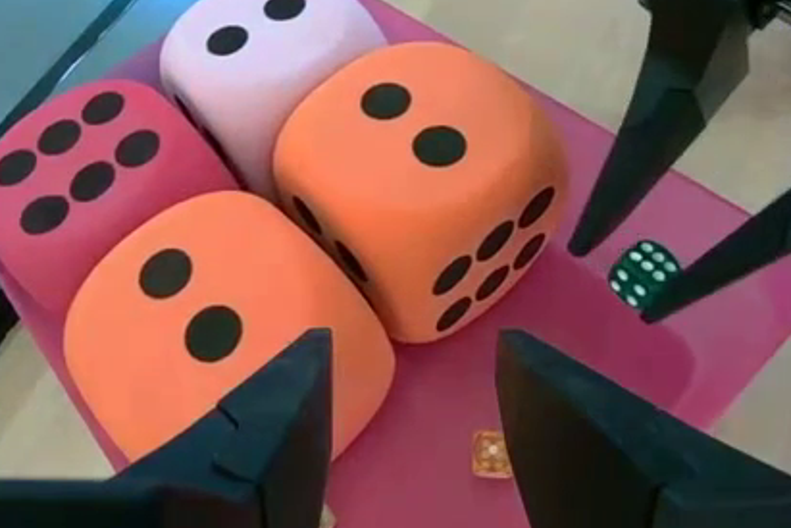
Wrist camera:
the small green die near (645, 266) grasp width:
2.0 cm.
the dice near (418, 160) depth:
19.2 cm.
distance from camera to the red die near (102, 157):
22.0 cm.
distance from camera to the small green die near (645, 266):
19.3 cm.
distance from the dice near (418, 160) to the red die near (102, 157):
11.2 cm.
